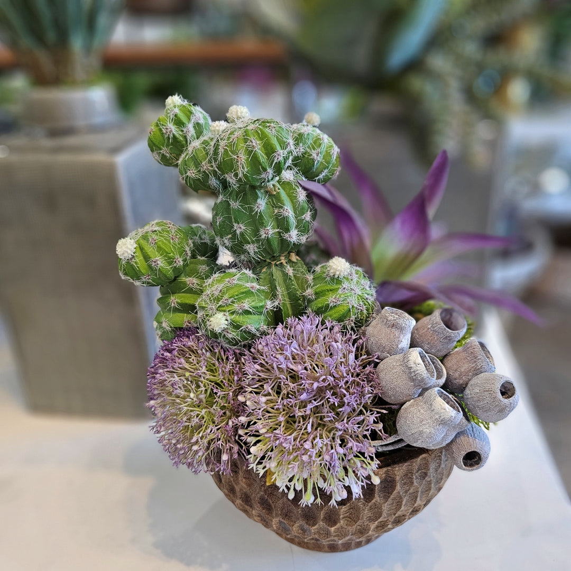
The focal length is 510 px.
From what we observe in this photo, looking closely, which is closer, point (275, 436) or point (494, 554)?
point (275, 436)

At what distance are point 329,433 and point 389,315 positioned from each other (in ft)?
0.26

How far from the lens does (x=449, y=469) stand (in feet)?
1.09

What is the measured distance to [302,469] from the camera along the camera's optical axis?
0.29 m

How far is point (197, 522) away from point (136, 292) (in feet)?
0.75

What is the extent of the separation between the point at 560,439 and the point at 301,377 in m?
0.96

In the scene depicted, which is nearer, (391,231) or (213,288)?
(213,288)

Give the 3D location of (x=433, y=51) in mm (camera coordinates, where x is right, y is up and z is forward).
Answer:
(200, 316, 693)

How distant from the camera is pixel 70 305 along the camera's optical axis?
0.55 meters

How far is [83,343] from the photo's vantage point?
22.3 inches

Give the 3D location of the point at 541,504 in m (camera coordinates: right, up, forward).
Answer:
(0.22, -0.18, 0.43)

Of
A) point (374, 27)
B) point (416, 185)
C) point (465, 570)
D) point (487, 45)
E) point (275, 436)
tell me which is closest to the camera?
point (275, 436)

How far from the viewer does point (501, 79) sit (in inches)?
29.0

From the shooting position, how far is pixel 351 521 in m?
0.32

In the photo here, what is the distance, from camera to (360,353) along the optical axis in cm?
32

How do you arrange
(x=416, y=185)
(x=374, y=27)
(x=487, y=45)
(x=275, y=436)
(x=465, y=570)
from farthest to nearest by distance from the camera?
1. (x=487, y=45)
2. (x=416, y=185)
3. (x=374, y=27)
4. (x=465, y=570)
5. (x=275, y=436)

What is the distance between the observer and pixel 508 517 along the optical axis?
1.39ft

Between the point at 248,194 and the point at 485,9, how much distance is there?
22.3 inches

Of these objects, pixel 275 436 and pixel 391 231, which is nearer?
pixel 275 436

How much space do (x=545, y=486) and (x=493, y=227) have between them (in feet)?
1.37

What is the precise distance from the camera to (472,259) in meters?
0.79

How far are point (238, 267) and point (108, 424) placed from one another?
1.10ft

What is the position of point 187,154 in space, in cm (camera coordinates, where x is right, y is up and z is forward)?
(-6, 8, 31)
